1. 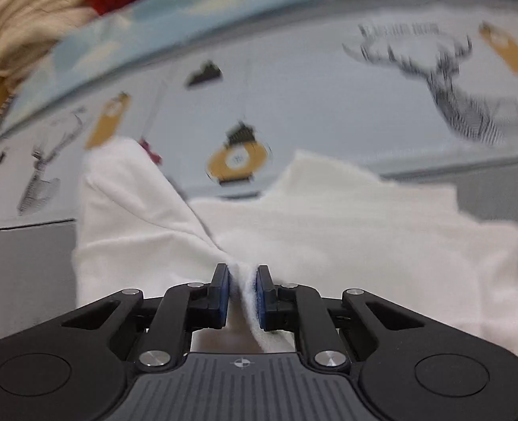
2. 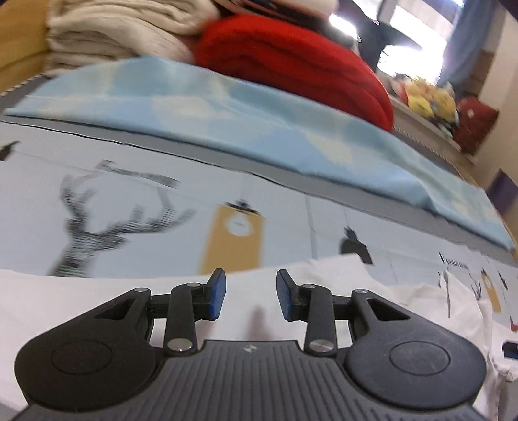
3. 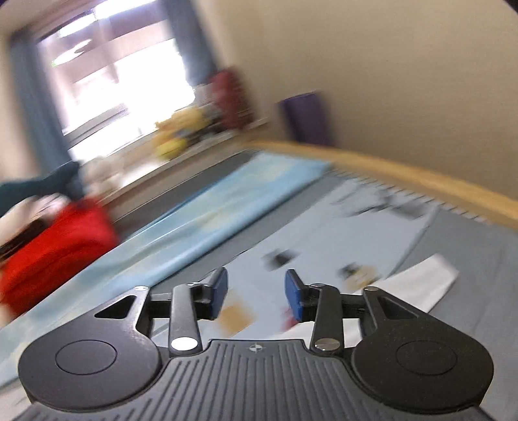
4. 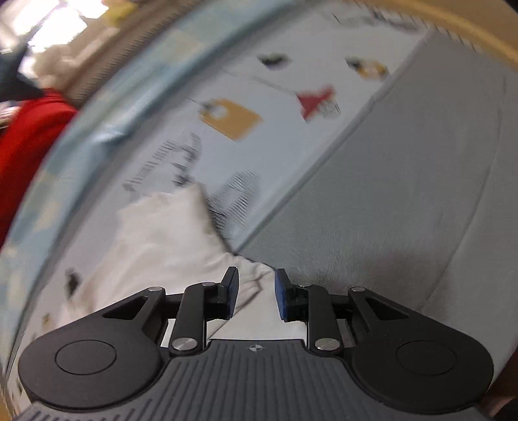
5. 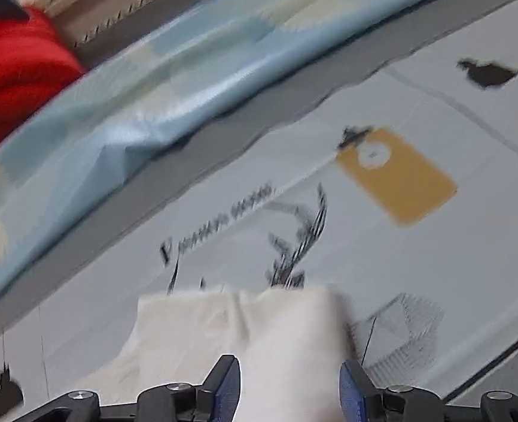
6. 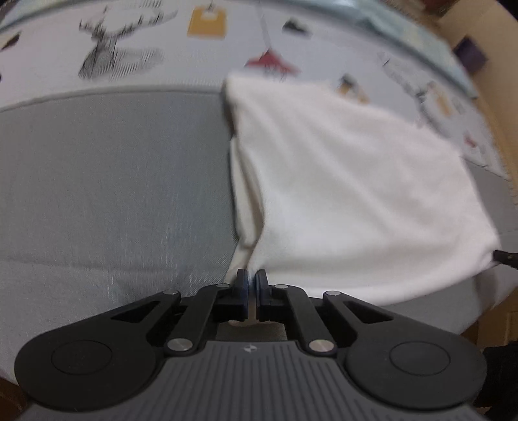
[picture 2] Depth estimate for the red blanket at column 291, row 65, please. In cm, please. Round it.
46
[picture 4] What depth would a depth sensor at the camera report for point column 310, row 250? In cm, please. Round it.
25
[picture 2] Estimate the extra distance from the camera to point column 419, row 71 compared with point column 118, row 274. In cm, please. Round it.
115
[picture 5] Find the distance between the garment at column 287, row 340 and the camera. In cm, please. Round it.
28
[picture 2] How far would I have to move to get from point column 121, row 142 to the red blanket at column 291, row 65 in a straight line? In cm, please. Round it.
40
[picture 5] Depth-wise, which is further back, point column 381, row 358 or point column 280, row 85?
point column 280, row 85
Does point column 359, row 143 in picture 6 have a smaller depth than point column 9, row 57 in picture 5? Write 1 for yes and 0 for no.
1
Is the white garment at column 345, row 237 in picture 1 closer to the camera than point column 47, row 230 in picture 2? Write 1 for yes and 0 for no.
1
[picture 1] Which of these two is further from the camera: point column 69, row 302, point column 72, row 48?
point column 72, row 48
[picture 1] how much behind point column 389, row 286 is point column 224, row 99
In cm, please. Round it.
19
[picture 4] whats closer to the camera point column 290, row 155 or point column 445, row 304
point column 445, row 304
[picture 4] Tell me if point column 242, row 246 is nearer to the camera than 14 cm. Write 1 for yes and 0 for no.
0
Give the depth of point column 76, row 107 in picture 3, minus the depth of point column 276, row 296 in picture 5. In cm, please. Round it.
116
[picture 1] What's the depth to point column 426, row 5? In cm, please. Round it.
34
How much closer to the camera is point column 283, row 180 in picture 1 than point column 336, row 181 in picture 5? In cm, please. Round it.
15
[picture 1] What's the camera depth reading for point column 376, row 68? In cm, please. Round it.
29
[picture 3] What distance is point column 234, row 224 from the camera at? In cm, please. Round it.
67
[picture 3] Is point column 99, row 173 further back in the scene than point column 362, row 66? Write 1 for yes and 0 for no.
1
